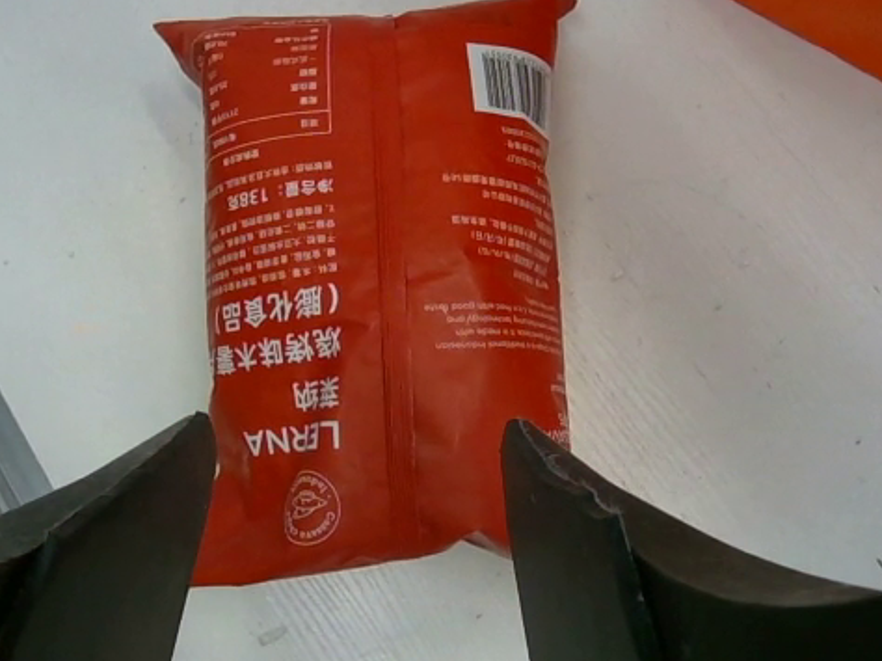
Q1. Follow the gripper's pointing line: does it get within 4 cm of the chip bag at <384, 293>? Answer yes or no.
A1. No

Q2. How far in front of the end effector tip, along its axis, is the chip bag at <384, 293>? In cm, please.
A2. 9.8

